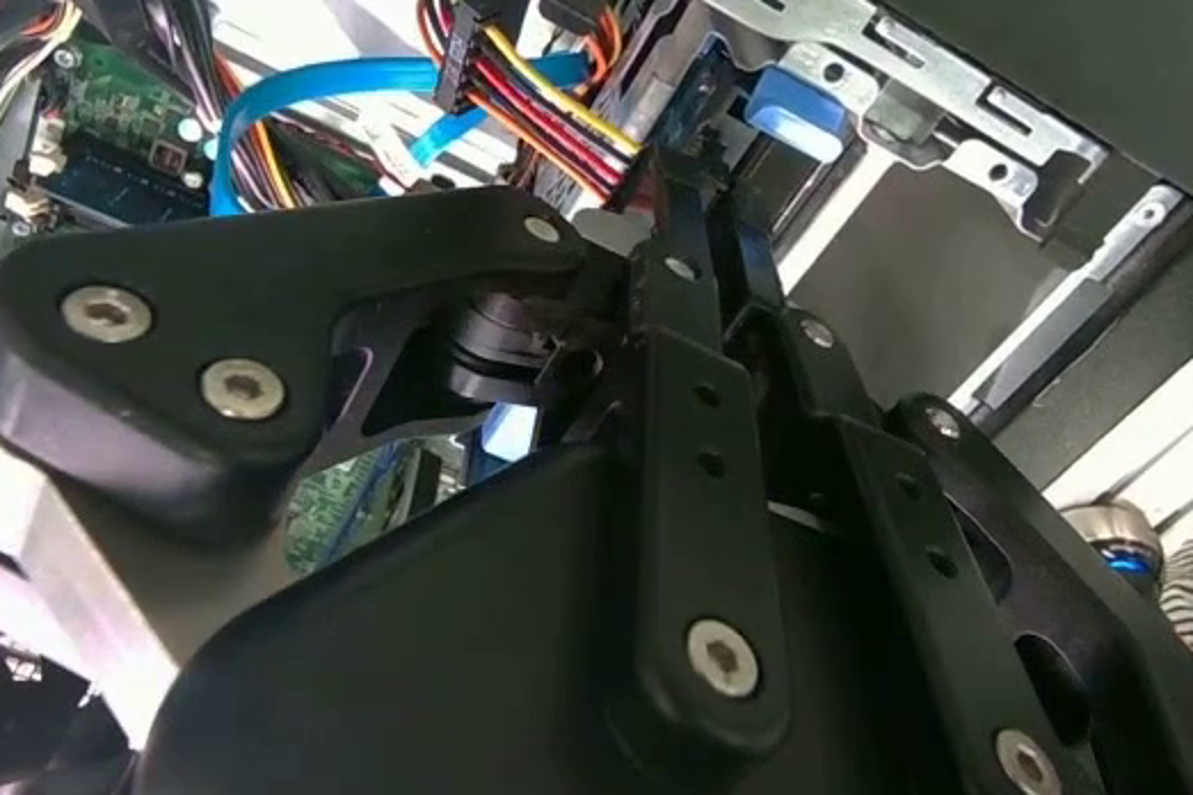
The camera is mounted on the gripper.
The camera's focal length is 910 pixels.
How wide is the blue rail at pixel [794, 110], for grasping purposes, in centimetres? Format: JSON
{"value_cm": 1.0}
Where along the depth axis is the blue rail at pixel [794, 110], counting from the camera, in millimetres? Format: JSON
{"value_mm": 147}
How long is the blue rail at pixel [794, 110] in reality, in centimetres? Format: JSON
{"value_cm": 1.7}
